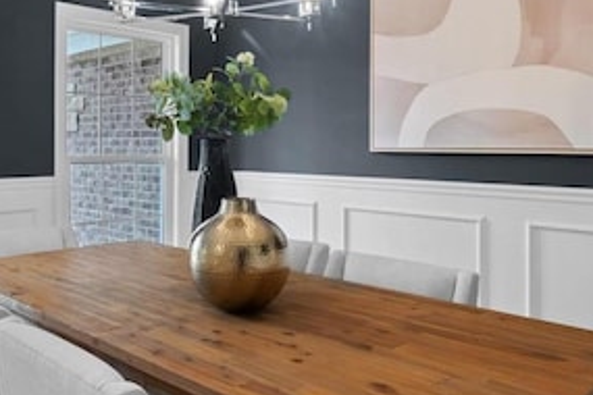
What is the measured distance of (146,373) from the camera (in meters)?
1.43

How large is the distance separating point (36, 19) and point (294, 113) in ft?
5.84

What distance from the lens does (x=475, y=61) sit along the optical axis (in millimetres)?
3245

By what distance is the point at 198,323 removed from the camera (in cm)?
167

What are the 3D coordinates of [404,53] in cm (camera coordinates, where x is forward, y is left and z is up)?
(351, -60, 84)

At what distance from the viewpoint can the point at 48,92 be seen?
366 centimetres

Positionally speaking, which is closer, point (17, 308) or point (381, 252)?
point (17, 308)

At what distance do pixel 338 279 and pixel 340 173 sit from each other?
175cm

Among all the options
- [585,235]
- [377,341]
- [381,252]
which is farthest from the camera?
[381,252]

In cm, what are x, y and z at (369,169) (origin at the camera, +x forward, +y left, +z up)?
(377, -42, 18)

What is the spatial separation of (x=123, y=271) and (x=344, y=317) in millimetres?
910

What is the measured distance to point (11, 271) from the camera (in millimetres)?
2201

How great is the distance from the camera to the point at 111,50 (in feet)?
13.3

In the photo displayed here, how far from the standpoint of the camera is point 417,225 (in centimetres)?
358

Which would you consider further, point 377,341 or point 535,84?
point 535,84

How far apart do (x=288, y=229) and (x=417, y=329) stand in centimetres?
259

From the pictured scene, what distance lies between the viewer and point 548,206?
10.3ft

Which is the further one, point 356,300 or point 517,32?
point 517,32

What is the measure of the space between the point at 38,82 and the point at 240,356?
2.83m

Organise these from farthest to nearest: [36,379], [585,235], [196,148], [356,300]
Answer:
1. [196,148]
2. [585,235]
3. [356,300]
4. [36,379]

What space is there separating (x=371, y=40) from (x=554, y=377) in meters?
2.64

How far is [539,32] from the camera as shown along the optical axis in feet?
9.92

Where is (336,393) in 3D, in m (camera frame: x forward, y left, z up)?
(1.25, -0.07, -0.37)
